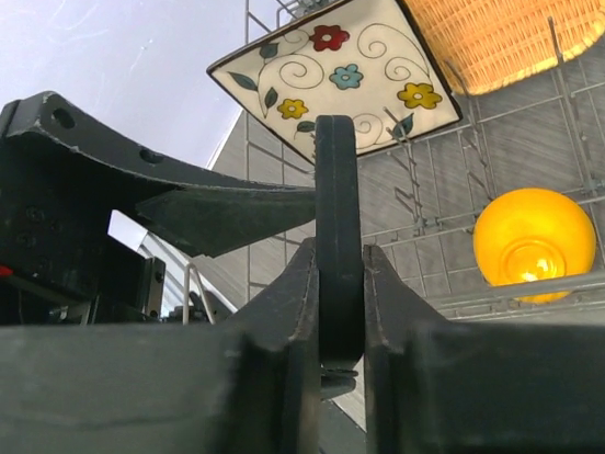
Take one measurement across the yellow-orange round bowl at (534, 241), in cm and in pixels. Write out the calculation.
Actual span ≈ 10.3 cm
Opposite edges: (474, 242), (592, 226)
Span in pixels = sqrt((592 - 474)^2 + (242 - 226)^2) = 119 px
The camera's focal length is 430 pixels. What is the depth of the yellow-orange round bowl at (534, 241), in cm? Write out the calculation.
Distance = focal length * actual span / span in pixels = 430 * 10.3 / 119 = 37.2 cm
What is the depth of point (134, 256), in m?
0.20
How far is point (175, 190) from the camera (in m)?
0.17
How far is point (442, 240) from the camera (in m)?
0.53
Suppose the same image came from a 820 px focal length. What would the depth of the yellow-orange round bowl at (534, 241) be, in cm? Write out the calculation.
Distance = focal length * actual span / span in pixels = 820 * 10.3 / 119 = 71.0 cm
